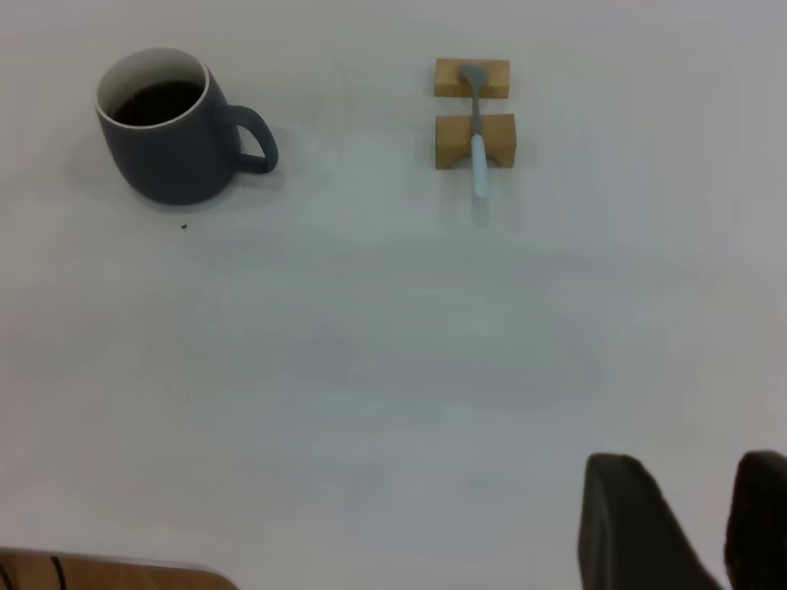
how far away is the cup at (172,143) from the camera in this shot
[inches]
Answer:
It's roughly 21in from the lens.
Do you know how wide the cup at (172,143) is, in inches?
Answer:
Roughly 4in.
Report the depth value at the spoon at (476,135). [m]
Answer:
Roughly 0.58m.
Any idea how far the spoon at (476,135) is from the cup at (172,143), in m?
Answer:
My estimate is 0.23m.
